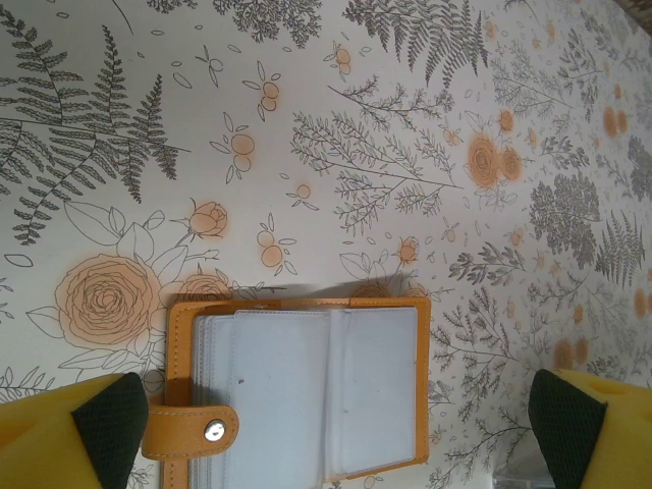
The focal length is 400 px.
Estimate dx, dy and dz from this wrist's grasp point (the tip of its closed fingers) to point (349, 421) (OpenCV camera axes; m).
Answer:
(0.010, 0.065, 0.130)

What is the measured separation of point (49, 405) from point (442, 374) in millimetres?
263

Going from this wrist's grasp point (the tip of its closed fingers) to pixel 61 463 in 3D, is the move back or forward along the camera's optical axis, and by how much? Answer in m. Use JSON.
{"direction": "back", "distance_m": 0.026}

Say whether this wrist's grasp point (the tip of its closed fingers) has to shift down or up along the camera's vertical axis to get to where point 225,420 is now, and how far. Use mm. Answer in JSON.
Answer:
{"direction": "down", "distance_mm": 44}

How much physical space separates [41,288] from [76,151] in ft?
0.192

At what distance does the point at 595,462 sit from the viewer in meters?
0.072

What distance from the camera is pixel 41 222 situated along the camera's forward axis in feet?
0.518

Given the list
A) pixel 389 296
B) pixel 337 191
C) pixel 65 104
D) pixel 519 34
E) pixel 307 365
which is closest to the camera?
pixel 65 104

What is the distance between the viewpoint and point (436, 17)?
0.306 metres

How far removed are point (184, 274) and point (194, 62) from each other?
105 millimetres

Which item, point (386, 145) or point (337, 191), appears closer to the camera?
point (337, 191)

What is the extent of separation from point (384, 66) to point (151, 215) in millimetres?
185

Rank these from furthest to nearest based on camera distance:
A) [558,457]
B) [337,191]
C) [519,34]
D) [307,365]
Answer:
1. [519,34]
2. [337,191]
3. [307,365]
4. [558,457]

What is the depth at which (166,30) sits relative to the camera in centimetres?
19.0

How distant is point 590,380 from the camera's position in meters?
0.083

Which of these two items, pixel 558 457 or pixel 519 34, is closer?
pixel 558 457

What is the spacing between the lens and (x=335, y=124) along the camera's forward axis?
9.66 inches

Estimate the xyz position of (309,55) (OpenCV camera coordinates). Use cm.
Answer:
(-1.2, -11.3, 23.6)

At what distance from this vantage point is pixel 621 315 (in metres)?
0.481

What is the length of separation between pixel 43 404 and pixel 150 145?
0.445ft

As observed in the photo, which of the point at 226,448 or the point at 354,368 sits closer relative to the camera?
the point at 226,448

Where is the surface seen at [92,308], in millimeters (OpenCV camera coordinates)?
(-100, 27, 167)

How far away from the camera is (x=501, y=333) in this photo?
1.100 feet

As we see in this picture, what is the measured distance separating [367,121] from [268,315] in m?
0.143

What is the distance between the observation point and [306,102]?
234 millimetres

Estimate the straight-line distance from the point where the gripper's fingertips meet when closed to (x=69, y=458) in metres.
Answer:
0.054

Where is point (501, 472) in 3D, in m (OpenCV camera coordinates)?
(0.143, 0.188, 0.325)
